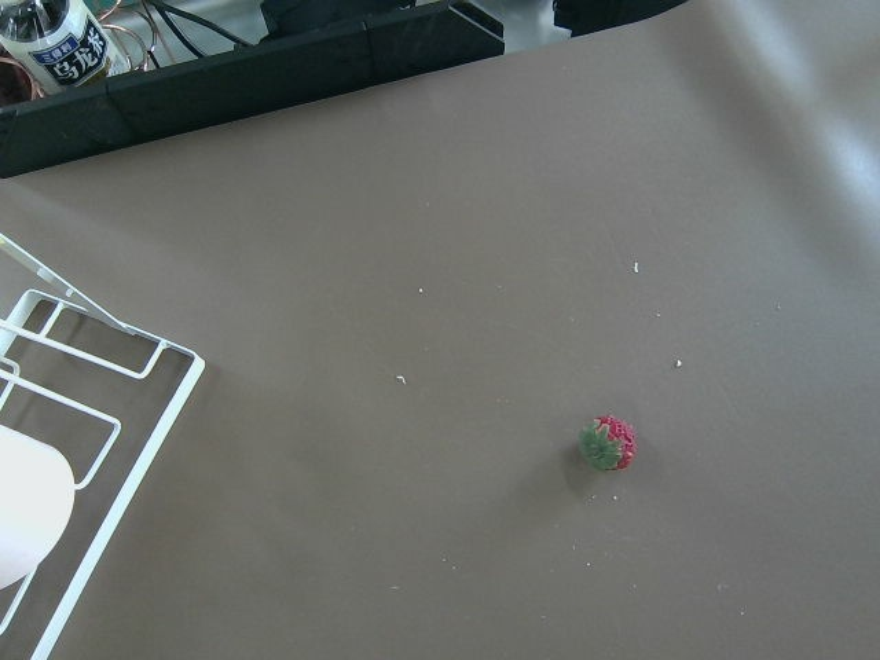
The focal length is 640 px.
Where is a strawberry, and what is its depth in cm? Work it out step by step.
Position in the image: (609, 447)
Edge pixels: (580, 442), (635, 442)
Apparent span = 635 - 580 = 55 px
True span ≈ 3.1 cm
Depth = focal length · true span / apparent span = 640 · 3.1 / 55 = 36.1 cm
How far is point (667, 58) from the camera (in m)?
0.50
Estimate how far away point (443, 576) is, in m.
0.37
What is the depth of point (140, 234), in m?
0.45
